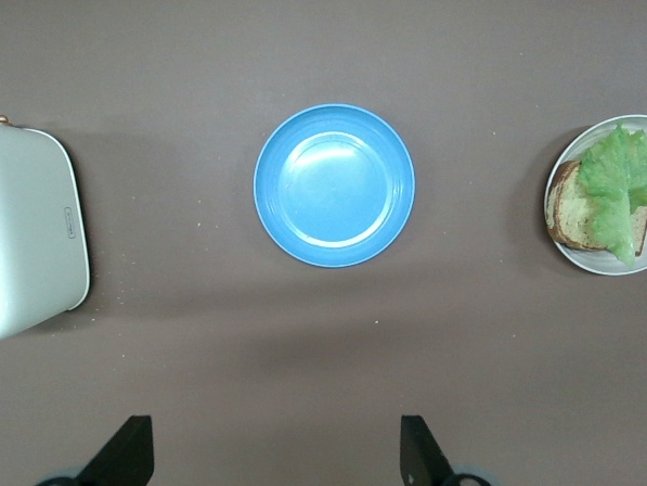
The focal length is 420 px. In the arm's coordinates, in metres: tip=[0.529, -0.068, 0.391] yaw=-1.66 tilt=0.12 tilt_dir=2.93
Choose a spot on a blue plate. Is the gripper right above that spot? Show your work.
Blue plate: at (334, 181)
Where the gripper would land: (300, 252)
Error right in the image: about 0.043 m
Error up in the image: about 0.087 m
Image right, in the arm's axes = (cos(yaw), sin(yaw)) = (cos(-1.66), sin(-1.66)) = (-0.089, -0.996)
Image up, in the arm's axes = (-sin(yaw), cos(yaw)) = (0.996, -0.089)
Move = error right * image right + error up * image up = 0.043 * (-0.089, -0.996) + 0.087 * (0.996, -0.089) = (0.083, -0.051) m
New position = tip + move = (0.529, -0.068) + (0.083, -0.051) = (0.612, -0.119) m
Distance to move = sqrt(0.083^2 + (-0.051)^2) = 0.097 m
Lined up (within 0.02 m)? 0.097 >= 0.02, so no
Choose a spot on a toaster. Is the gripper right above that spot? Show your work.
Toaster: at (21, 244)
Where the gripper would land: (300, 252)
Error right in the image: about -0.276 m
Error up in the image: about 0.034 m
Image right, in the arm's axes = (cos(yaw), sin(yaw)) = (cos(-1.66), sin(-1.66)) = (-0.089, -0.996)
Image up, in the arm's axes = (-sin(yaw), cos(yaw)) = (0.996, -0.089)
Move = error right * image right + error up * image up = -0.276 * (-0.089, -0.996) + 0.034 * (0.996, -0.089) = (0.058, 0.272) m
New position = tip + move = (0.529, -0.068) + (0.058, 0.272) = (0.587, 0.204) m
Distance to move = sqrt(0.058^2 + 0.272^2) = 0.278 m
Lined up (within 0.02 m)? 0.278 >= 0.02, so no
